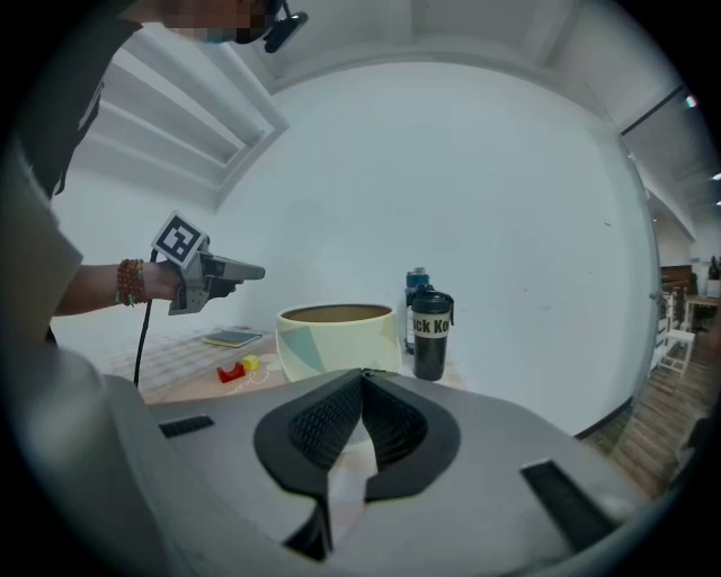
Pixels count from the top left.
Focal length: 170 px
1. For this image, determine the depth of point (346, 427). Report lengths in cm. Digits only.
8.2
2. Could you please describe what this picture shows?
A wide-angle view from a gripper shows a table with a pale pot, a dark tumbler, a bottle and small red and yellow items, while a person on the left holds a handheld device.
3. When you look at this photo, can you tell me which of the two, point (336, 195) or the container near (337, 339), is positioned farther away from the camera that took it?
point (336, 195)
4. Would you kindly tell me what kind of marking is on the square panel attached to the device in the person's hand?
A black-and-white fiducial-style marker
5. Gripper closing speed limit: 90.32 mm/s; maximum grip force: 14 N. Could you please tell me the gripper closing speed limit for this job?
90.32 mm/s
6. Point (302, 183) or point (469, 260): which one is farther away from the camera?
point (302, 183)
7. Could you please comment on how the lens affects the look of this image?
The image has strong fisheye distortion, with dark, rounded corners.
